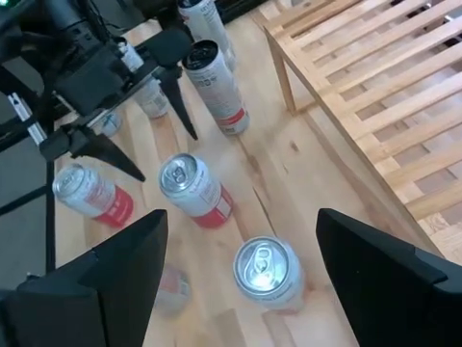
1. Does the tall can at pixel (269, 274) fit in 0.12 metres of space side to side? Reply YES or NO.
YES
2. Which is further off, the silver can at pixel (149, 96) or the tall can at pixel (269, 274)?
the silver can
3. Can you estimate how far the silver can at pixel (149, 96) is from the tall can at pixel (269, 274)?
40.7 centimetres
